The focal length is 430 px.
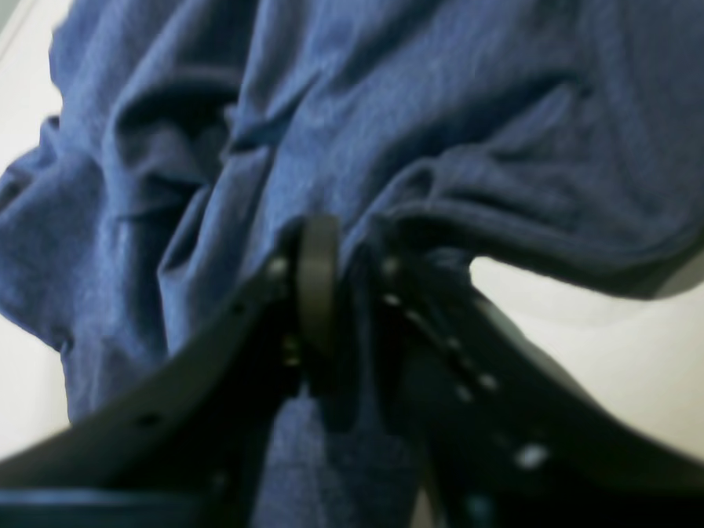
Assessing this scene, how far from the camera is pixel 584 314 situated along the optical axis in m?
0.123

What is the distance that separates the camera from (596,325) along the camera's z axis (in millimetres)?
122

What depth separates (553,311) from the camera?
126 mm

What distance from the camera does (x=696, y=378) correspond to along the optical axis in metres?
0.108

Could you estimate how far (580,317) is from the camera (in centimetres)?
12.4

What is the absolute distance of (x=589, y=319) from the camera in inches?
4.83

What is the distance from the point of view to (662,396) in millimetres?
111

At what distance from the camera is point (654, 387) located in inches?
4.44

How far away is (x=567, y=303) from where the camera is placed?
0.125 metres
